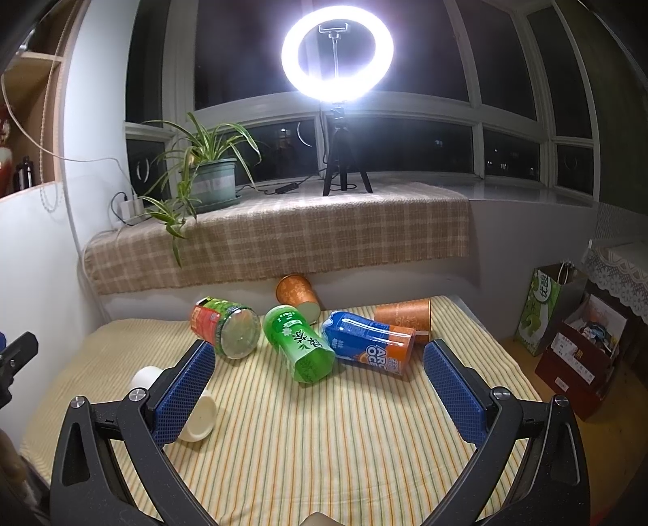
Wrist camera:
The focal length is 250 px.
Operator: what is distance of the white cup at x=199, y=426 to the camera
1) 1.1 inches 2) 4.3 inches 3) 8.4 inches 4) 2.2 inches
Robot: 3) 8.4 inches
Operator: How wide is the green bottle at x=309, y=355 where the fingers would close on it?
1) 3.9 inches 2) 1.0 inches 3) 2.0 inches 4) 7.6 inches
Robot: 3) 2.0 inches
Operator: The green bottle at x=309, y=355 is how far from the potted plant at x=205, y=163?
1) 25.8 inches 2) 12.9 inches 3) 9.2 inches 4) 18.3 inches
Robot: 4) 18.3 inches
